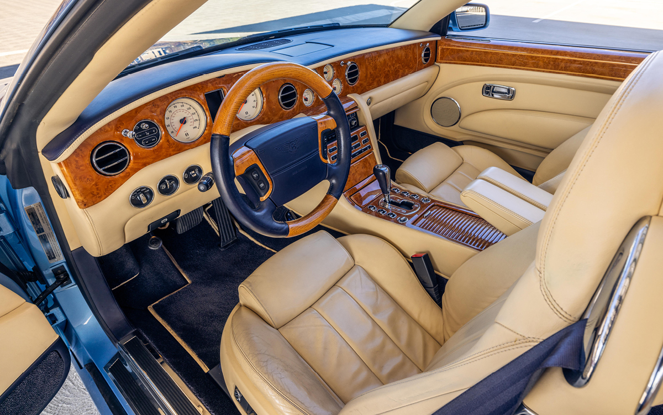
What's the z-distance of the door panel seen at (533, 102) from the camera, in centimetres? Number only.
155.4
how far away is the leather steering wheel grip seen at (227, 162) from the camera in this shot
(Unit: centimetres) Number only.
89.5
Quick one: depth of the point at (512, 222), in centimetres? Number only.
101.3
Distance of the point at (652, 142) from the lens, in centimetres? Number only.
45.7
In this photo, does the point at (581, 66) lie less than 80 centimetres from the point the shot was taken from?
no
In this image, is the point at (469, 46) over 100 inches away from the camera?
no
